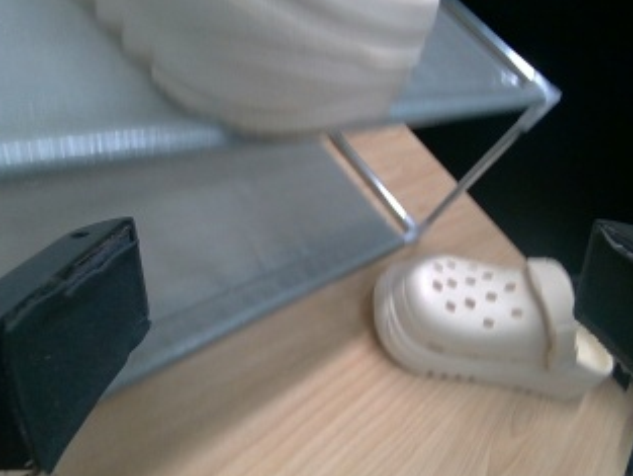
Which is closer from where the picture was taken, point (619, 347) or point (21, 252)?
point (619, 347)

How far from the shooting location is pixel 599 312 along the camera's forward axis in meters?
0.082

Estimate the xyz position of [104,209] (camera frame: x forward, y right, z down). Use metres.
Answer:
(0.330, -0.157, -0.021)

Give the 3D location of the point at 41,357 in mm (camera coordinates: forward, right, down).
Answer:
(62, -38, 17)

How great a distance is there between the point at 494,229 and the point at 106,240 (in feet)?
1.833

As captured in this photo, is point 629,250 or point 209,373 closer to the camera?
point 629,250

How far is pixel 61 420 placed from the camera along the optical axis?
0.220 feet

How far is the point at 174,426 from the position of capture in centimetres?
26.6

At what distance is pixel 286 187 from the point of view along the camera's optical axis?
0.433 metres

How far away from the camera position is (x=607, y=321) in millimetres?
79

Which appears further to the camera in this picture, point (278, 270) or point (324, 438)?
point (278, 270)

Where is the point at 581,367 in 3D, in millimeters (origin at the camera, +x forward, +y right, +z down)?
(380, 237, 116)

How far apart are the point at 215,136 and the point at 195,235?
21.0 cm

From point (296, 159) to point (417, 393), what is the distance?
260mm

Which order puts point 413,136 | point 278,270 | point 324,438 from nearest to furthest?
point 324,438 → point 278,270 → point 413,136

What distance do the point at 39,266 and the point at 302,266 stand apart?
0.315m

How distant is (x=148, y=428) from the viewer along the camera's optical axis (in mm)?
258

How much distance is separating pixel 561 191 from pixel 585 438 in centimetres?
29.9

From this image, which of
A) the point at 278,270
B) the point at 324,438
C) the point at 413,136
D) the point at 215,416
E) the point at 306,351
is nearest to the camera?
the point at 215,416

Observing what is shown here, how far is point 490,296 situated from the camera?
0.354m

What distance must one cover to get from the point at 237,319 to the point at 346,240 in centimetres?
14.7

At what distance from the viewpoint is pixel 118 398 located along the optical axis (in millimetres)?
261

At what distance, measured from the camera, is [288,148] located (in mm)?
470
